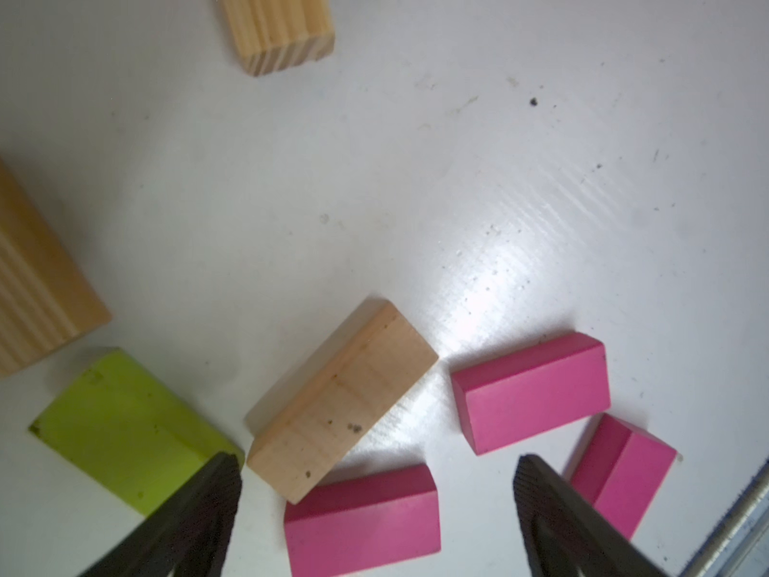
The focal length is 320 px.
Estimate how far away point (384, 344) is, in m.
0.112
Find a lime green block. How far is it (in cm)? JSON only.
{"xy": [116, 423], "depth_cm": 10.4}
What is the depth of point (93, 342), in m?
0.110
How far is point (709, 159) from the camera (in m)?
0.132
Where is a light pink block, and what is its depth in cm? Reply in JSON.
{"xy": [363, 523], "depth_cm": 12.0}
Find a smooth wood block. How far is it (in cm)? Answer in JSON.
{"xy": [1, 277], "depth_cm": 9.1}
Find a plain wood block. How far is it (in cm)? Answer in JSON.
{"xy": [382, 361], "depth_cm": 11.3}
